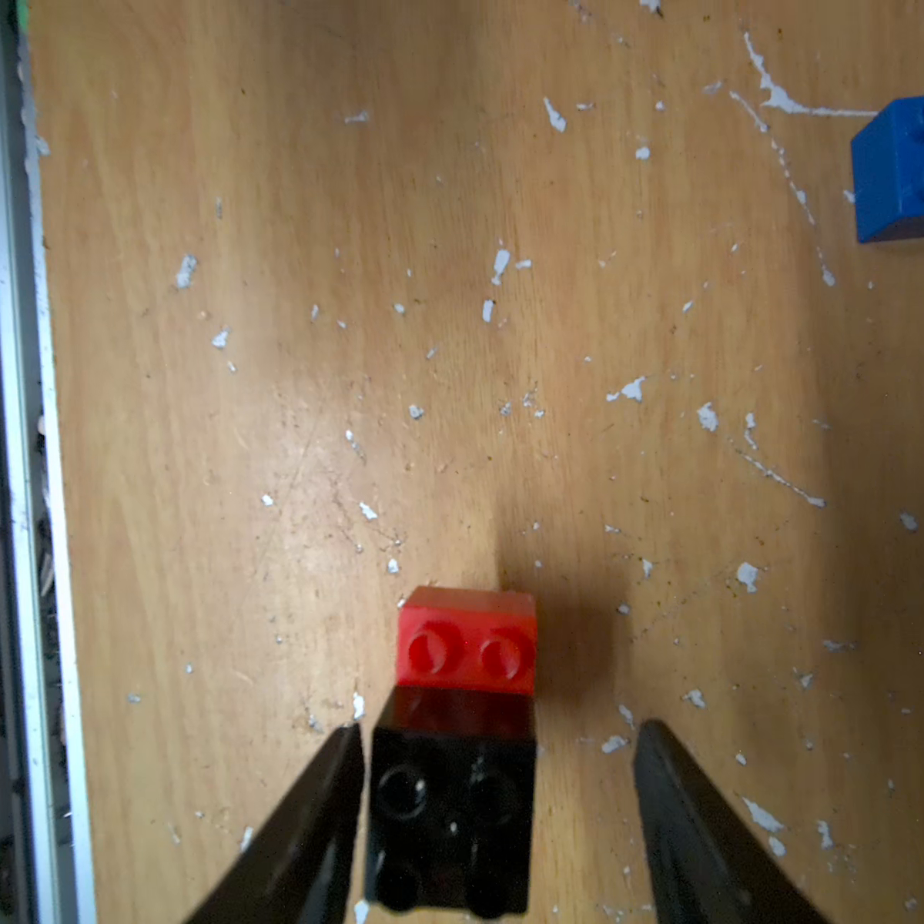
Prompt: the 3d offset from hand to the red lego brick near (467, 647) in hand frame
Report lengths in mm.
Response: Move the gripper 5mm left, 5mm up and 19mm forward.

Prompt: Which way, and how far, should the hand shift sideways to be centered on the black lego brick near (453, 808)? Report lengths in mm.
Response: Probably 6mm left.

